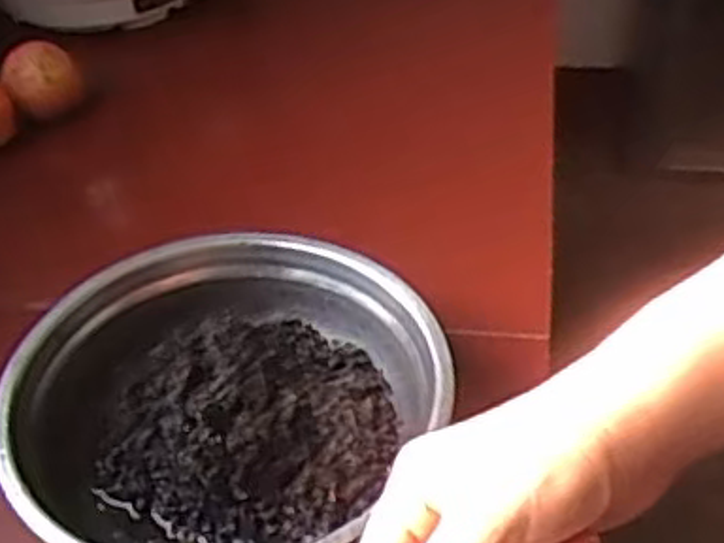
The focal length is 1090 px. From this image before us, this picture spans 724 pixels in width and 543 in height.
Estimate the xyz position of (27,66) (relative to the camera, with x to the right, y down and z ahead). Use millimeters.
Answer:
(-260, -159, 855)

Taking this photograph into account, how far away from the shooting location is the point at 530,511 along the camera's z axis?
36.8cm

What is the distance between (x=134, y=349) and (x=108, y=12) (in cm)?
40.3

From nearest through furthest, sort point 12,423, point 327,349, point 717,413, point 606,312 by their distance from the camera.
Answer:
point 717,413, point 12,423, point 327,349, point 606,312

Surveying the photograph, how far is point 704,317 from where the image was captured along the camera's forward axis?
14.91 inches

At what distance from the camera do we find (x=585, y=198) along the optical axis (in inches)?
80.66

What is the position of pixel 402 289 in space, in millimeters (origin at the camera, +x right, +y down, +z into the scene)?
(24, 11, 642)

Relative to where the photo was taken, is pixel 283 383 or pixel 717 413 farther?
pixel 283 383

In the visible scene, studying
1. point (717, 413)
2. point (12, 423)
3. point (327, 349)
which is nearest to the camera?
point (717, 413)

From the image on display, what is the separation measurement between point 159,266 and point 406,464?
30.5 centimetres

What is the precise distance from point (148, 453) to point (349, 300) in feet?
0.512

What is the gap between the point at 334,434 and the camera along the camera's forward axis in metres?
0.608

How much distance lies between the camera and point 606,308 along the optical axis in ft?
6.764

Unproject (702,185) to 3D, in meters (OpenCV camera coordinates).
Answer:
(0.659, -0.166, 2.106)

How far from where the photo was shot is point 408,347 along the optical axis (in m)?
0.639

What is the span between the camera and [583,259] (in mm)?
2092

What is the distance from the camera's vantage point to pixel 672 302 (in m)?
0.391

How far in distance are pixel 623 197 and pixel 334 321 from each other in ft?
4.890

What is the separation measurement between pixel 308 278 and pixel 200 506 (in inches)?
6.49

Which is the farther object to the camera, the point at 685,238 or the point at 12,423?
the point at 685,238

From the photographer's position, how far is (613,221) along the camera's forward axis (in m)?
2.075
